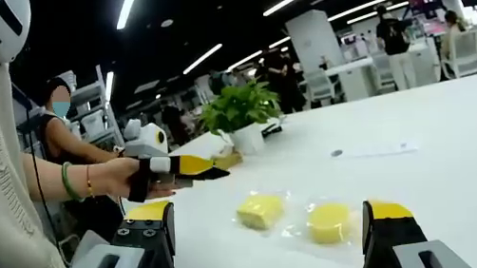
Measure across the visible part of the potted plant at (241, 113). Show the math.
Physical span ≈ 28.0 cm
Edges: (229, 133), (263, 82)
Span in the image = √((263 - 229)² + (133 - 82)²) = 61 px
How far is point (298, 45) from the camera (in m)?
5.64
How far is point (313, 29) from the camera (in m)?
5.48
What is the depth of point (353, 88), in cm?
304.2
